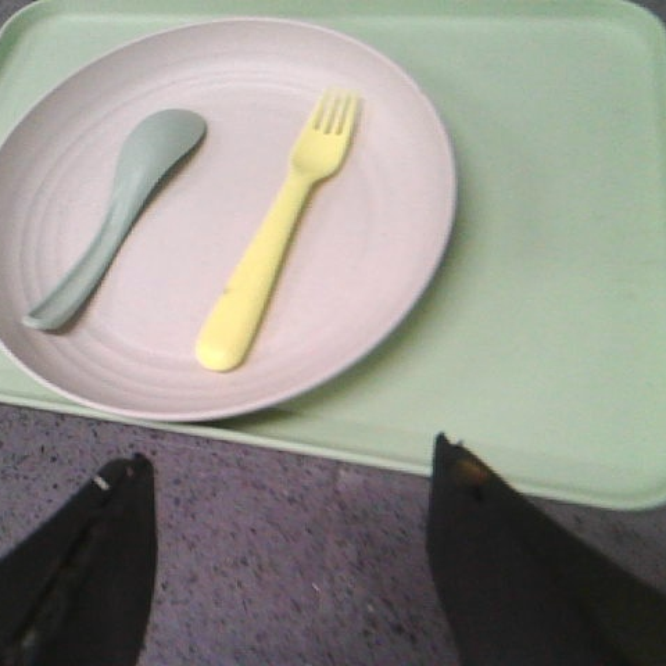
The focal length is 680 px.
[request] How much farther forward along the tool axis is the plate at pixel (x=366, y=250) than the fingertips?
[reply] 0.210 m more.
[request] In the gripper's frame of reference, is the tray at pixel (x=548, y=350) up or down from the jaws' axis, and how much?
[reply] The up/down offset of the tray at pixel (x=548, y=350) from the tool axis, in the end effector's frame, is 0.040 m down.
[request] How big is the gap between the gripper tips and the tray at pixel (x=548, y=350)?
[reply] Close to 0.196 m.
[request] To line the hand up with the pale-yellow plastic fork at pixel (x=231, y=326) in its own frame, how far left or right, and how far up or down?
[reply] Move the gripper 0.024 m left and 0.039 m down.
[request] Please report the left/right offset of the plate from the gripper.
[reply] 0.038 m right, roughly.
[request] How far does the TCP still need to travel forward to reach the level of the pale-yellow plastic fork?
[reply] Roughly 0.183 m.
